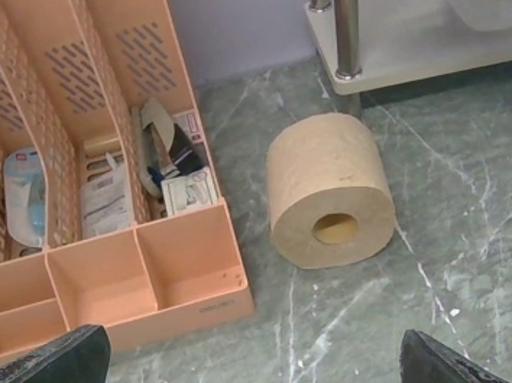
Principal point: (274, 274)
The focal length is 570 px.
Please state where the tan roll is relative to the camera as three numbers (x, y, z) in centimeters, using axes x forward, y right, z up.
(49.3, 5.0, 5.7)
